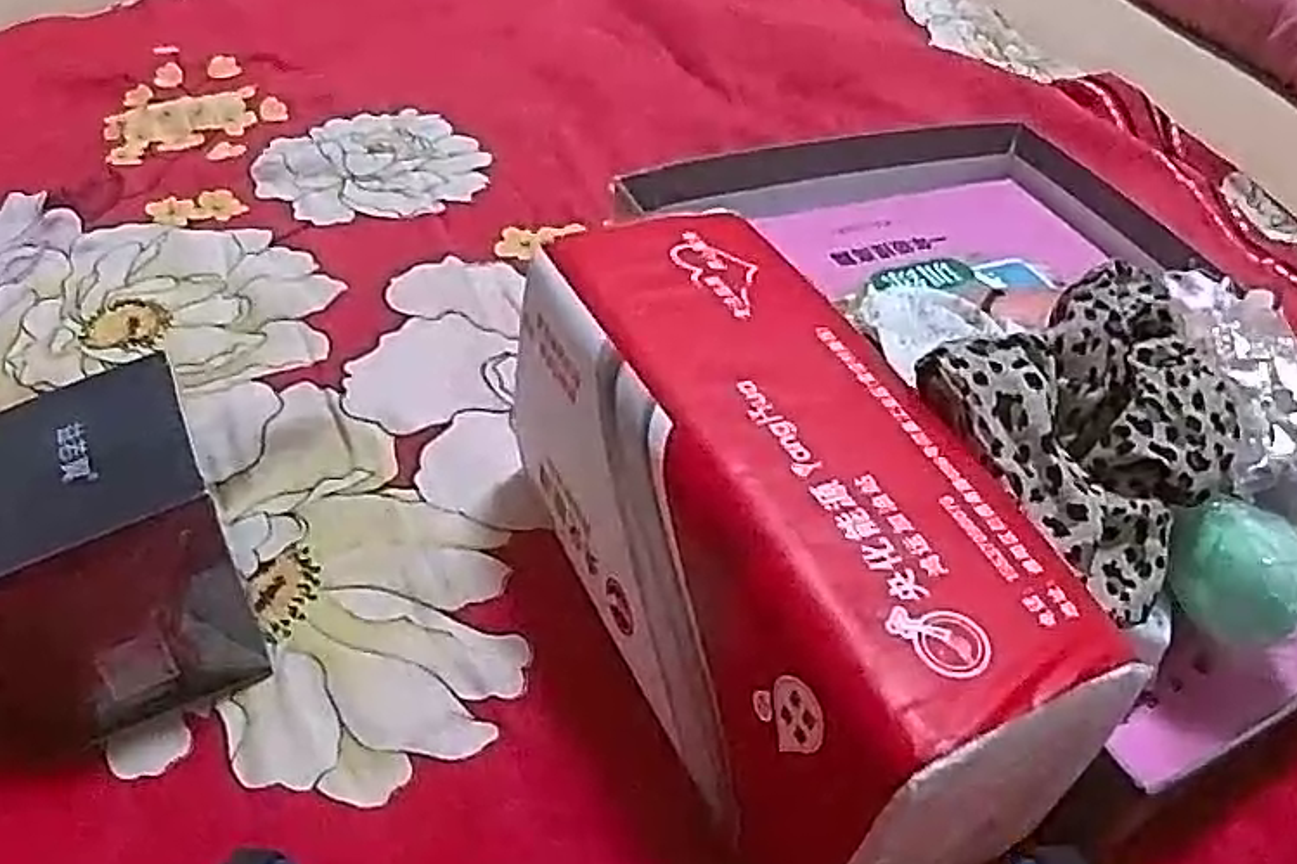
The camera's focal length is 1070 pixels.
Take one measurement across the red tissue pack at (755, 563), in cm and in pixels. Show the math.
Real size ≈ 9.8 cm
Edges: (622, 648), (951, 439)
Apparent size = √((951 − 622)² + (648 − 439)²) = 390 px
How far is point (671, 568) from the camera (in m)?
0.241
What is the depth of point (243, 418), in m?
0.343
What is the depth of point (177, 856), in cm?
25.4
